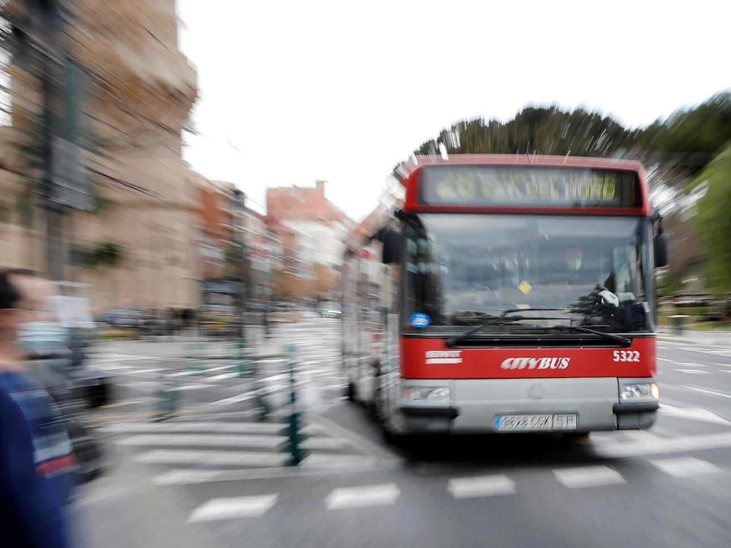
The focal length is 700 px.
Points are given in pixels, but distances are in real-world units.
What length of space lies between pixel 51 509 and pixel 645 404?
5.60 m

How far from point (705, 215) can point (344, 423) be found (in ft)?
92.0

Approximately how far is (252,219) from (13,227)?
2729 cm

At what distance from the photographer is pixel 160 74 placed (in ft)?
33.8

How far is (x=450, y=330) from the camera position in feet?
20.7

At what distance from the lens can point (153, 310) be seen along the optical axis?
46931 mm

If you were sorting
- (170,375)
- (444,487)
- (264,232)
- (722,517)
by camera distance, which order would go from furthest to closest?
(264,232) → (170,375) → (444,487) → (722,517)

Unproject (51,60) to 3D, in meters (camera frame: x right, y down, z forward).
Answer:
(-2.86, -1.94, 6.64)

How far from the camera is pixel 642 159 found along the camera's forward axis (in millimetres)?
33411

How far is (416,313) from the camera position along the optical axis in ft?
21.0

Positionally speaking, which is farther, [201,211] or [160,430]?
[201,211]

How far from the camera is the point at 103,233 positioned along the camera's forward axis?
14049 mm

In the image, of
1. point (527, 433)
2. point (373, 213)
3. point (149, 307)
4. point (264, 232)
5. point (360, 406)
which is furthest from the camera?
point (149, 307)

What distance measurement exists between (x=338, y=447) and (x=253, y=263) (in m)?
17.5

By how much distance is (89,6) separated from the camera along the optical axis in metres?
8.62

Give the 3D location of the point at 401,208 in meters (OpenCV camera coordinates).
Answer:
(0.35, -0.63, 6.75)

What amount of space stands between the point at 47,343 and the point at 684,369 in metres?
15.9

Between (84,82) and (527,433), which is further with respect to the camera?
(84,82)

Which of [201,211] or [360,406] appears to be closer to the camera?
[360,406]

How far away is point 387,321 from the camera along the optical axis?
7221 mm

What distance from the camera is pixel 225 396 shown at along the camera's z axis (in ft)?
47.5

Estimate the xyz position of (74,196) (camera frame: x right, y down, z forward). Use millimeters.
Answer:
(-2631, -703, 6554)

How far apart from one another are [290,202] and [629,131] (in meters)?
17.6
